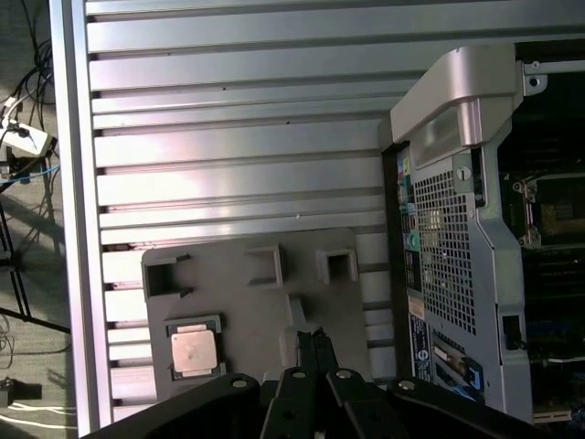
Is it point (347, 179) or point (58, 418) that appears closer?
point (347, 179)

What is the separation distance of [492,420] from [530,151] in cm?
35.3

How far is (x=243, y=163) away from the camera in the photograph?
1.230 feet

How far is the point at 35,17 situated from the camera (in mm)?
1214

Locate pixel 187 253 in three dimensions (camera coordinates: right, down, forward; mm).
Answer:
(-104, 28, 368)

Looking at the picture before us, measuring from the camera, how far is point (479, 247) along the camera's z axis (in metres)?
0.22

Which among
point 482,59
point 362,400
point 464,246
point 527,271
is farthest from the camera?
point 527,271

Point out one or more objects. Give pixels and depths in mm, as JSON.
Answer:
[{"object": "grey fixture tray", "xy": [248, 306], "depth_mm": 367}, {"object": "cpu", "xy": [194, 349], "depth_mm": 350}]

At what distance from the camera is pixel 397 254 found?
359 millimetres

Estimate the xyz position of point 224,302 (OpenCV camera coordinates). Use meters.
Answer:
(-0.067, 0.077, 0.366)

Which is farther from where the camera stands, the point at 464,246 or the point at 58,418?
the point at 58,418

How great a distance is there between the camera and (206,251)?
0.37 meters

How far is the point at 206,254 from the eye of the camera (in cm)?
36.7

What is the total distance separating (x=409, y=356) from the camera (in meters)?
0.36

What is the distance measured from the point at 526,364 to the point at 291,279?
213mm

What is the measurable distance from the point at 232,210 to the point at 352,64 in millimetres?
197

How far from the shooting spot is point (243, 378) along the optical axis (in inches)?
4.37

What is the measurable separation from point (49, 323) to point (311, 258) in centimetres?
109.3
